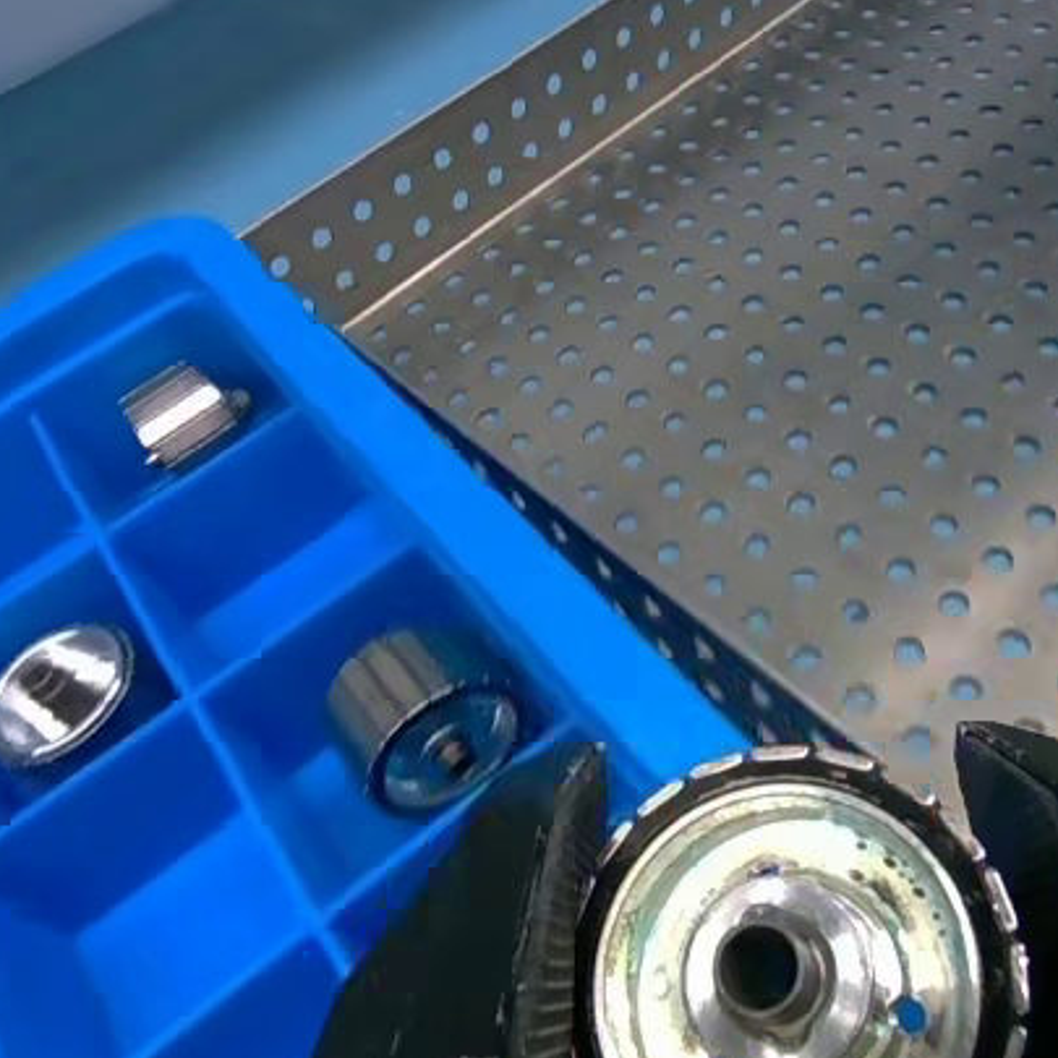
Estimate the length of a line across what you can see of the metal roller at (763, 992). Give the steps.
Real size: about 3.4 cm
Edges: (581, 992), (1022, 992)
Size in pixels = 1022 - 581 = 441 px
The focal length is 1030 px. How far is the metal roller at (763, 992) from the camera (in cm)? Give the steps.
Depth = focal length * real size / size in pixels = 1030 * 3.4 / 441 = 7.9 cm
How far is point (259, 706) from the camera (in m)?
0.202
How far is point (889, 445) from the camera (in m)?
0.271
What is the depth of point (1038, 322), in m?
0.285
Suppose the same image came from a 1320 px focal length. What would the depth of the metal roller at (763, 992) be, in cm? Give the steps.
Depth = focal length * real size / size in pixels = 1320 * 3.4 / 441 = 10.2 cm
